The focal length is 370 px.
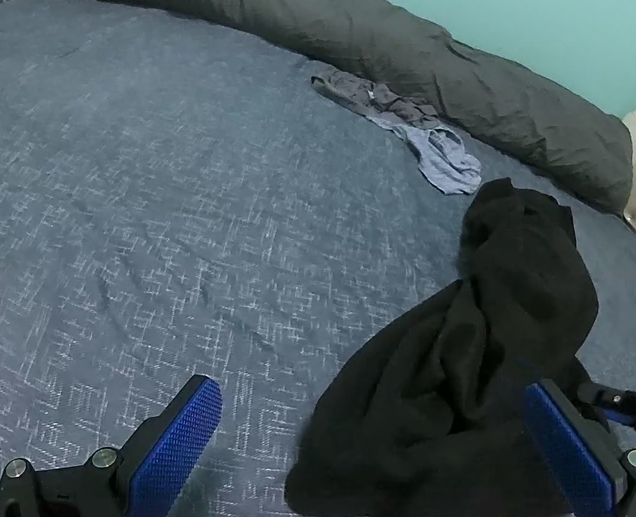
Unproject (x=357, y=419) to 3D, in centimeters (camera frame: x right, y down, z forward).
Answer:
(2.2, 10.1, 21.6)

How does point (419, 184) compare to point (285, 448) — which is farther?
point (419, 184)

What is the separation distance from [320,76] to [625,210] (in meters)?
1.140

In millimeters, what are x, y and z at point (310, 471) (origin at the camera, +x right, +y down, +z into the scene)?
(-8, 124, 193)

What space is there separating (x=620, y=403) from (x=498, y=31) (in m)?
1.128

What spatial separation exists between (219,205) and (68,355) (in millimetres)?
185

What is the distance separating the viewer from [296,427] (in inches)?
8.48

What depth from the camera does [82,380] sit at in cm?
17.4

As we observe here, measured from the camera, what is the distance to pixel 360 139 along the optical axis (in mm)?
547

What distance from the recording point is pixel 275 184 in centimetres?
37.4

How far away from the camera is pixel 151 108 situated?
385 millimetres

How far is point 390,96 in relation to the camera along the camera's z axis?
657 millimetres

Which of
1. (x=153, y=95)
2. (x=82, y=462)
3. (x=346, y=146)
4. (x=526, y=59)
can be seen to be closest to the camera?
(x=82, y=462)

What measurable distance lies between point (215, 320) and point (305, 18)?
0.691 m

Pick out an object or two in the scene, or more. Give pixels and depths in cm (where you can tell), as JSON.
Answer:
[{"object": "blue-grey bed cover", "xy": [130, 220], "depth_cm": 26.6}, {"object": "rolled grey duvet", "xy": [340, 22], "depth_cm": 68.3}, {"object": "crumpled black garment", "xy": [466, 358]}]

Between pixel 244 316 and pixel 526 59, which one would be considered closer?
pixel 244 316

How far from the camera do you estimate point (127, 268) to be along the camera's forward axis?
0.237m

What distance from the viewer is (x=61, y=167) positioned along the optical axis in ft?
0.883
